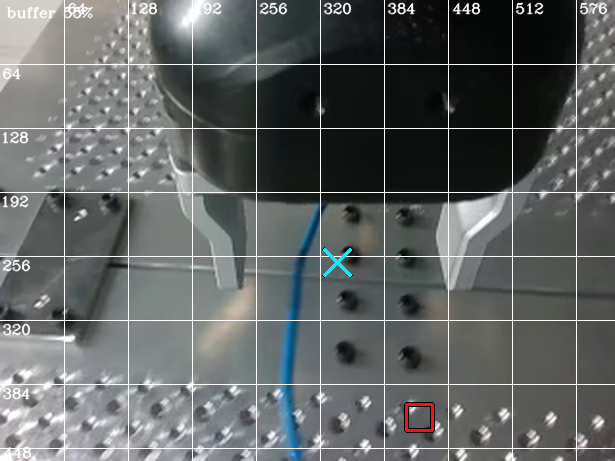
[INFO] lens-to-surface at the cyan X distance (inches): 12.3
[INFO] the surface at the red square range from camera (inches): 10.1
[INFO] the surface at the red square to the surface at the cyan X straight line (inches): 3.7
